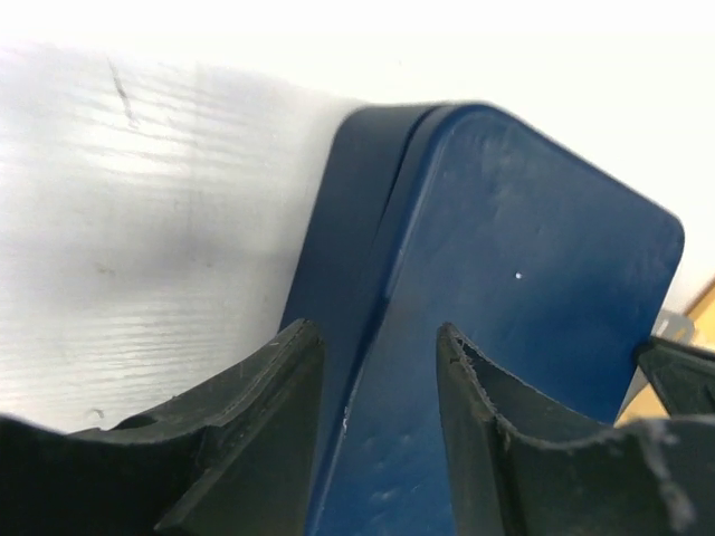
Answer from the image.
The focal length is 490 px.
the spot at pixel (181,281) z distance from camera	190 mm
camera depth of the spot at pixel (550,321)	206 mm
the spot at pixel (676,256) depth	243 mm
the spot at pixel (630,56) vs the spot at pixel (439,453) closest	the spot at pixel (439,453)
